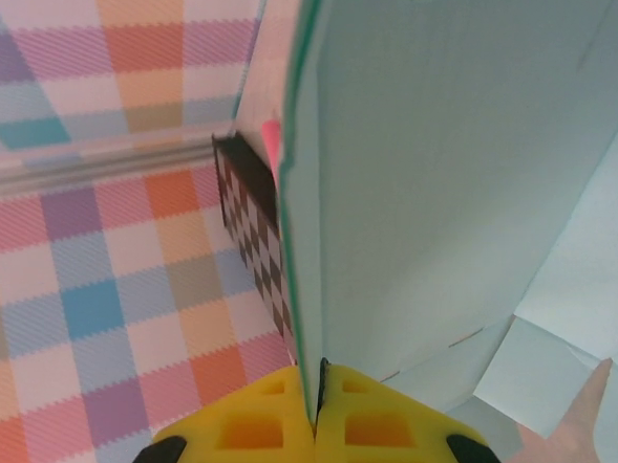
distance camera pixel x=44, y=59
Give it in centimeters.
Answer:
46.8 cm.
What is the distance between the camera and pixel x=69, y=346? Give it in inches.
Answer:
26.5 in.
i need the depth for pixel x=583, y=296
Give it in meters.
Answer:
0.166 m.
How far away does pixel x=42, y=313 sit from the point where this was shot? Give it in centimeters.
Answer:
67.3 cm.
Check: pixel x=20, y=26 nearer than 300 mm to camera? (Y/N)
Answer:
N.
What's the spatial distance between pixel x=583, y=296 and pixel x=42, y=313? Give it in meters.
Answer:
0.757 m.
